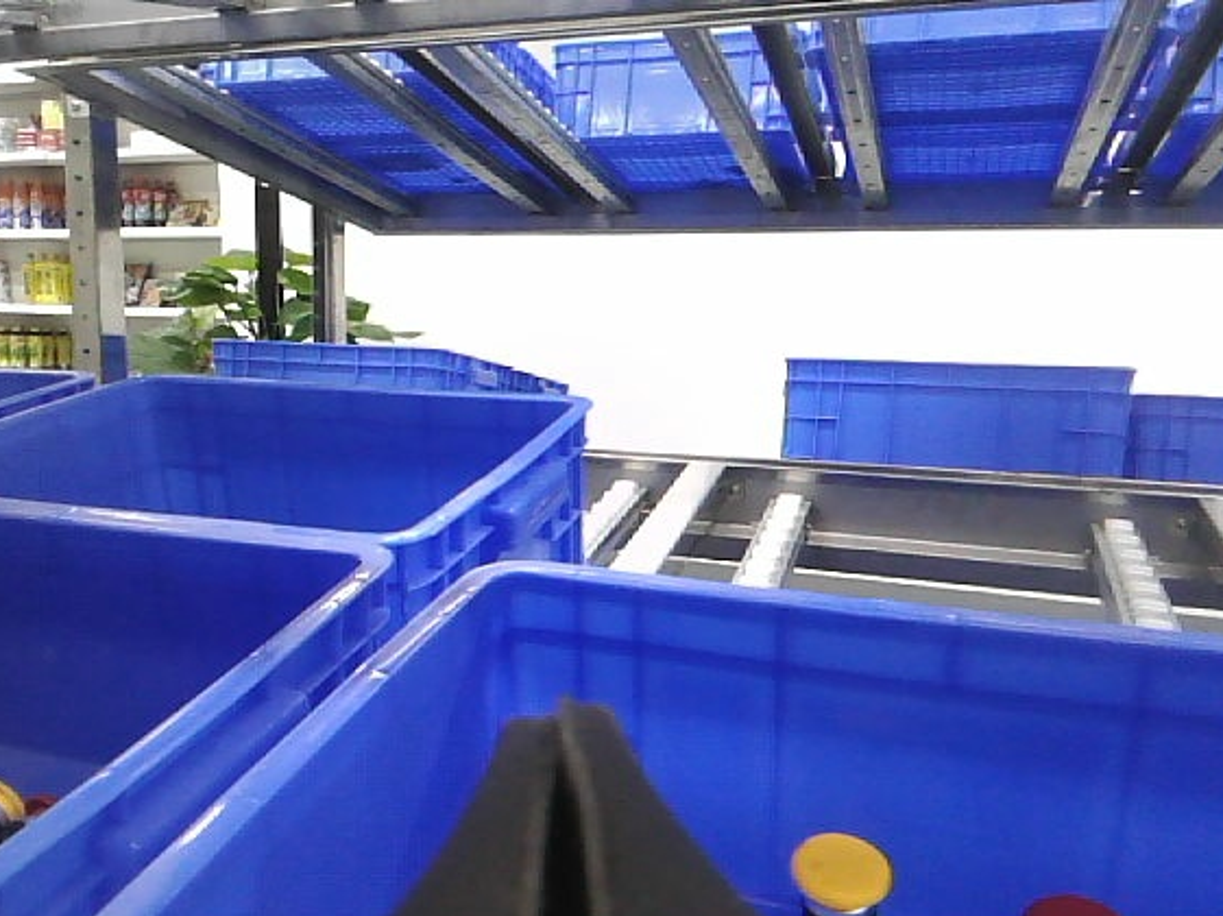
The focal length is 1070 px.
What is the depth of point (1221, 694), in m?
0.412
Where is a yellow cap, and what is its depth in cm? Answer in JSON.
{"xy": [842, 871], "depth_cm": 42.1}
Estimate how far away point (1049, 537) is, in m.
1.079
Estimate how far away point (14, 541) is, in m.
0.595
